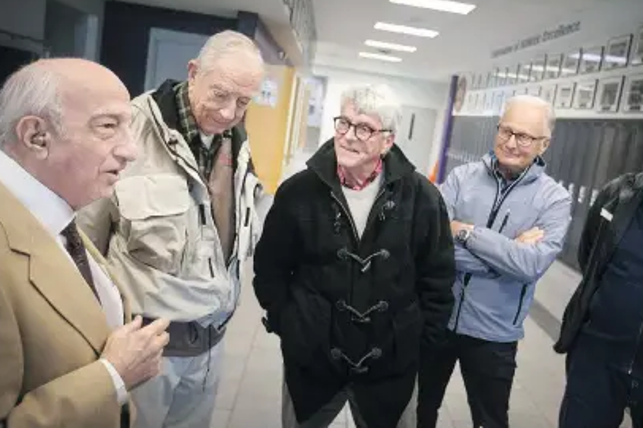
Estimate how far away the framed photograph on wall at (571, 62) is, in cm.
613.7
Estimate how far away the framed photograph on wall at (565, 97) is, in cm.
617.8
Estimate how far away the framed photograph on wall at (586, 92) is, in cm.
562.1
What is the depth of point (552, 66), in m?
6.758
